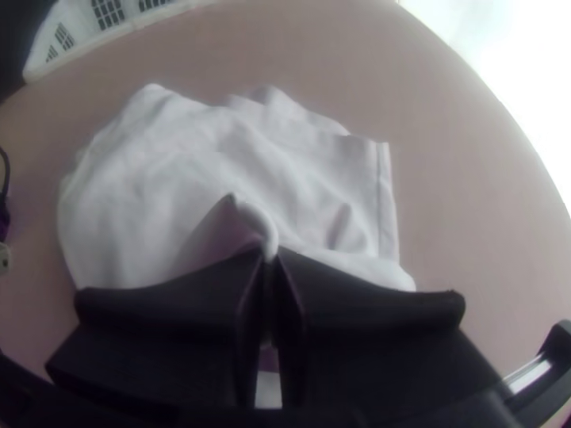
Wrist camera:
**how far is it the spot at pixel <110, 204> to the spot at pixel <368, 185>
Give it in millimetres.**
188 mm.

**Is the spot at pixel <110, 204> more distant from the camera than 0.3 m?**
No.

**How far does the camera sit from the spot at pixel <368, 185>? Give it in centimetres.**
21.1 cm.

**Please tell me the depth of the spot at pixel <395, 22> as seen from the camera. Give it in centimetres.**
32.2 cm.

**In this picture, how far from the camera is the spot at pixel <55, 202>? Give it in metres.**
0.200 m.

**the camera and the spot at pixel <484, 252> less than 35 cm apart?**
Yes.

